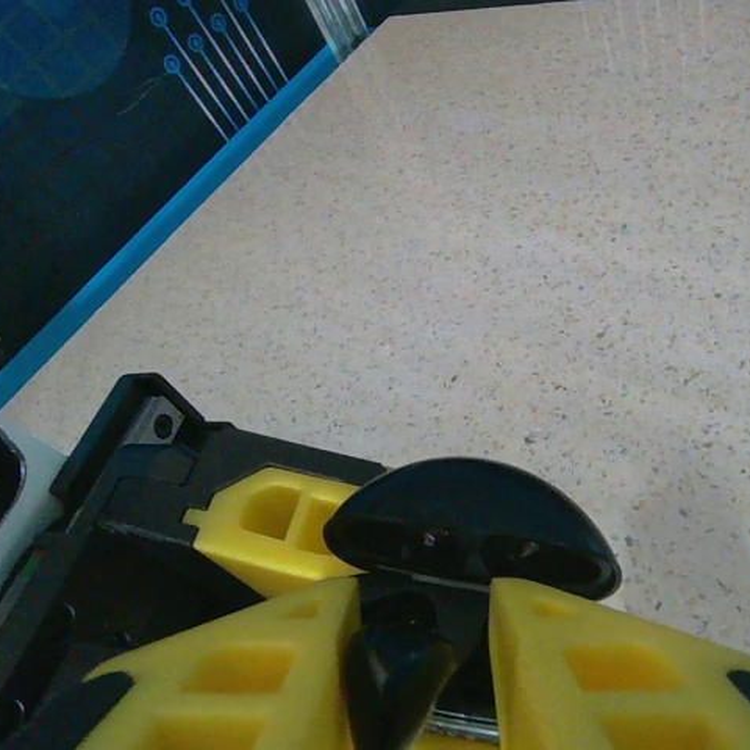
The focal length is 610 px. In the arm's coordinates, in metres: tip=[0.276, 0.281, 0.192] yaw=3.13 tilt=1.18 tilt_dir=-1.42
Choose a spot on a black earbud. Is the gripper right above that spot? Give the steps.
Black earbud: at (399, 672)
Where the gripper would land: (439, 621)
Gap right in the picture ≈ 0.003 m
Gap up in the picture ≈ -0.014 m
Picture right, in the arm's axes = (cos(yaw), sin(yaw)) = (cos(3.13), sin(3.13)) = (-1.000, 0.012)
Picture up, in the arm's axes = (-sin(yaw), cos(yaw)) = (-0.012, -1.000)
Move = gap right × picture right + gap up × picture up = 0.003 × (-1.000, 0.012) + (-0.014) × (-0.012, -1.000) = (-0.003, 0.014) m
New position = tip + move = (0.276, 0.281) + (-0.003, 0.014) = (0.273, 0.295) m
Distance to move = √((-0.003)² + 0.014²) = 0.014 m
Lined up (within 0.02 m)? 0.014 < 0.02, so yes
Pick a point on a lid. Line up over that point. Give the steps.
Lid: at (471, 522)
Where the gripper would land: (439, 621)
Gap right in the picture ≈ 0.010 m
Gap up in the picture ≈ 0.009 m
Picture right, in the arm's axes = (cos(yaw), sin(yaw)) = (cos(3.13), sin(3.13)) = (-1.000, 0.012)
Picture up, in the arm's axes = (-sin(yaw), cos(yaw)) = (-0.012, -1.000)
Move = gap right × picture right + gap up × picture up = 0.010 × (-1.000, 0.012) + 0.009 × (-0.012, -1.000) = (-0.010, -0.009) m
New position = tip + move = (0.276, 0.281) + (-0.010, -0.009) = (0.266, 0.272) m
Distance to move = √((-0.010)² + (-0.009)²) = 0.013 m
Lined up already (within 0.02 m)? 0.013 < 0.02, so yes
